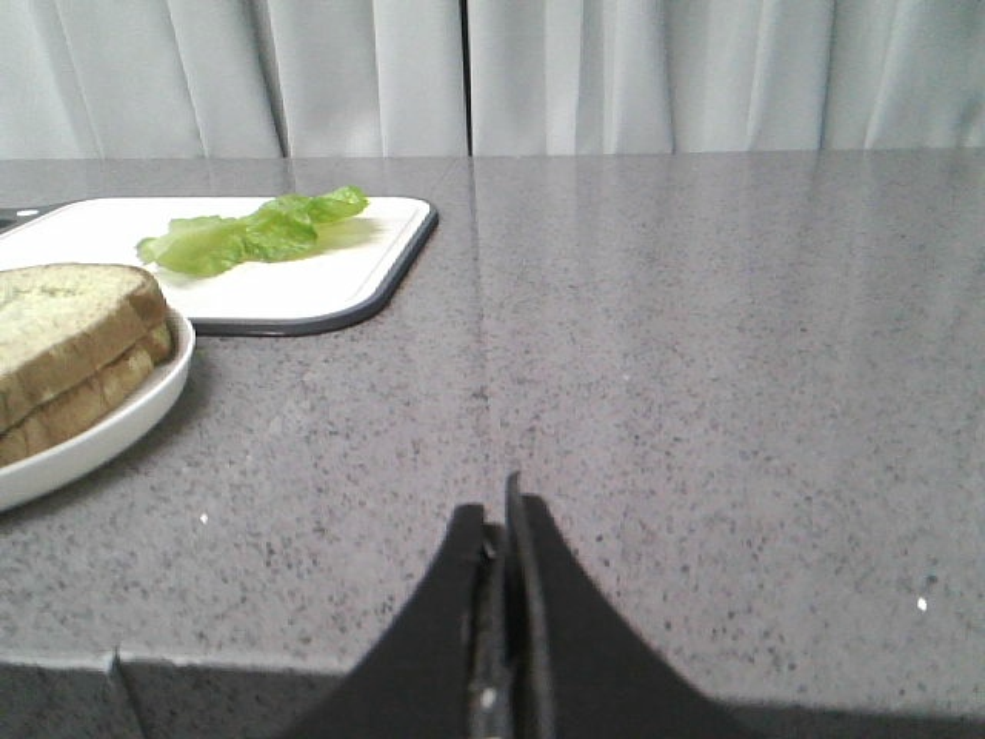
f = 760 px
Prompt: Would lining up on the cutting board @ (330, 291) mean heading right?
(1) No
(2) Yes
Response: 1

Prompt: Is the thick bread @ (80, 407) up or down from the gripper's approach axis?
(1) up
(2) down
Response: 2

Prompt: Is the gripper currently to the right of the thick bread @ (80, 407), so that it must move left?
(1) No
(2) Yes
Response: 2

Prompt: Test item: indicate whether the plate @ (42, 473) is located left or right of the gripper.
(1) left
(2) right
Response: 1

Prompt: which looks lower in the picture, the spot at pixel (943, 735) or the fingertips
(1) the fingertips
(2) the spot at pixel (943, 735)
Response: 2

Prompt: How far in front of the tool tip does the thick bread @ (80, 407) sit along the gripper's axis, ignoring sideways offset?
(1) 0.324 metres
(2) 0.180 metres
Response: 2

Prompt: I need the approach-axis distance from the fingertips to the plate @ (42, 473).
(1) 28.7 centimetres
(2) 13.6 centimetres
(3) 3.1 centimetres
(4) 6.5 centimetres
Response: 2

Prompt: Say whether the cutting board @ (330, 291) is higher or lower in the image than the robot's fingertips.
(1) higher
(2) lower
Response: 1

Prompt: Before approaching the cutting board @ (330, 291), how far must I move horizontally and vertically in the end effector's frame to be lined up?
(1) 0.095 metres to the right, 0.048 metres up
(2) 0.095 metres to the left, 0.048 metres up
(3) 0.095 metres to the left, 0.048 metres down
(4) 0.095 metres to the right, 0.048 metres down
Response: 3

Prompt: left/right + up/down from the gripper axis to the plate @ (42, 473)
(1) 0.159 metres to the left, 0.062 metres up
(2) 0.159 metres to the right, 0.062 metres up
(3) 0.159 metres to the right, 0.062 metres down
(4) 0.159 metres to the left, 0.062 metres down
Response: 4

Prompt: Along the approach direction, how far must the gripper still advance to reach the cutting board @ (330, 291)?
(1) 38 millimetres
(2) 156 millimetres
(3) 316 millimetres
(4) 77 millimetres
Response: 3

